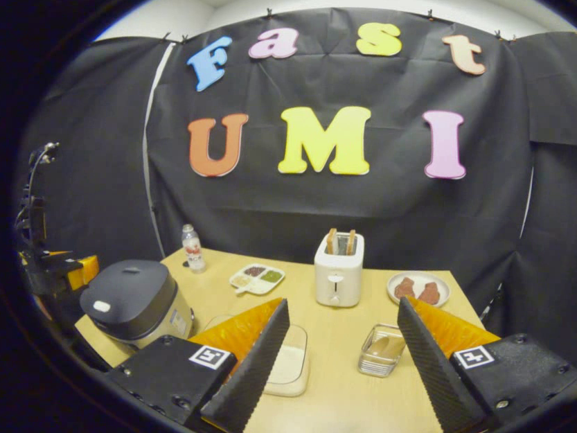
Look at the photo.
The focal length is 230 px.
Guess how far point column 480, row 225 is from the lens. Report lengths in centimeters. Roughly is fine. About 66 cm
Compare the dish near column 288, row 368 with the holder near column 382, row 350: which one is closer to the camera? The holder
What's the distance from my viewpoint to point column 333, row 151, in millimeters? About 830 mm
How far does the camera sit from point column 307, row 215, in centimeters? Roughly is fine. About 90 cm
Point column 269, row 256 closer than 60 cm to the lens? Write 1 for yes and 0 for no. 0
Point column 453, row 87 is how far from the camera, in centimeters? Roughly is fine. About 59 cm
